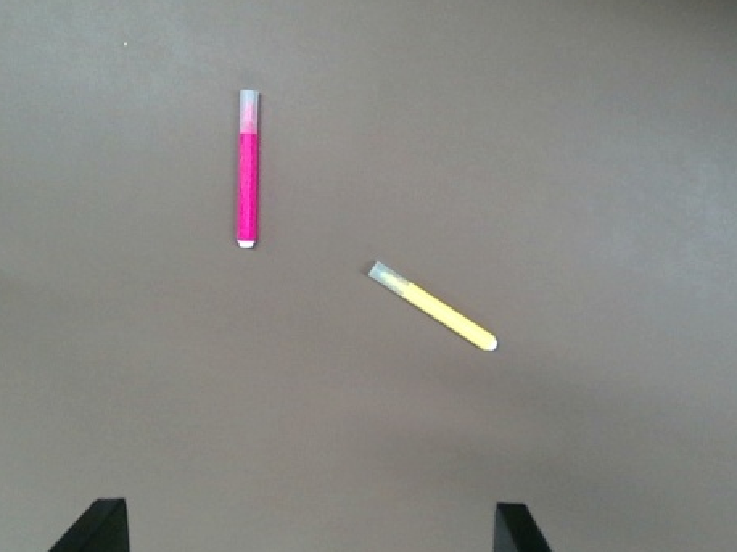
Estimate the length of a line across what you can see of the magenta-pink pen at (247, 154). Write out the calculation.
Real size ~ 13.2 cm
Opposite edges: (247, 90), (247, 247)
Apparent size = 247 - 90 = 157 px
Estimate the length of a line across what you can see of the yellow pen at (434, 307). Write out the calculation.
Real size ~ 13.3 cm
Opposite edges: (373, 268), (496, 347)
Apparent size = sqrt((496 - 373)**2 + (347 - 268)**2) = 146 px
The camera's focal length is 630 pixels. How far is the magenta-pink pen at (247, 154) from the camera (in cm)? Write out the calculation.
Depth = focal length * real size / apparent size = 630 * 13.2 / 157 = 53.0 cm
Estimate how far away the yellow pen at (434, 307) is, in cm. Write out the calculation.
Depth = focal length * real size / apparent size = 630 * 13.3 / 146 = 57.4 cm
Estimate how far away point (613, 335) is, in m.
0.57
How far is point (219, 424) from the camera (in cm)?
58.1
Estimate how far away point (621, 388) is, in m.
0.58
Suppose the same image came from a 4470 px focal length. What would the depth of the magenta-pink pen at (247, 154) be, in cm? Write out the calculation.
Depth = focal length * real size / apparent size = 4470 * 13.2 / 157 = 375.8 cm
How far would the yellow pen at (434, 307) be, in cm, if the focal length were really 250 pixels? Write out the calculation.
Depth = focal length * real size / apparent size = 250 * 13.3 / 146 = 22.8 cm
